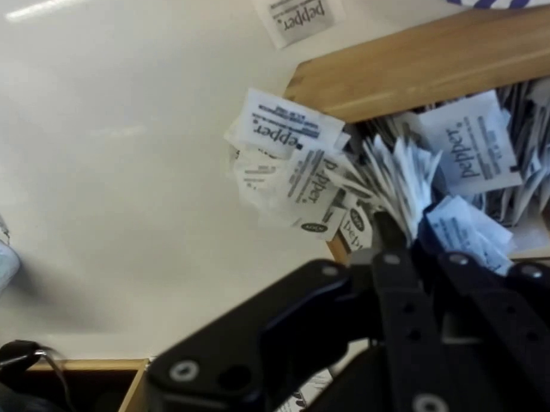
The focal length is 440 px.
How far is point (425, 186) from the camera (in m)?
0.154
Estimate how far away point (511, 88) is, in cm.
15.0
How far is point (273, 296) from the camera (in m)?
0.109
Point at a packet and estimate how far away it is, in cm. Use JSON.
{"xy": [462, 130], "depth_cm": 15.6}
